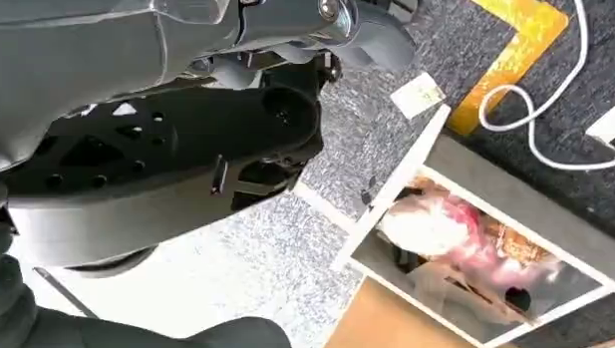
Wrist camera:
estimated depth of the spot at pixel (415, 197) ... 777 mm
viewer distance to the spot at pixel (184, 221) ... 331 mm
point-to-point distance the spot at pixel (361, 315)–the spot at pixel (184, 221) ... 620 mm
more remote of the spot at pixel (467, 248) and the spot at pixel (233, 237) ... The spot at pixel (233, 237)
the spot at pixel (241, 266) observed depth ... 1478 mm
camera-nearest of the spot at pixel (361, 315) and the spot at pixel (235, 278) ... The spot at pixel (361, 315)
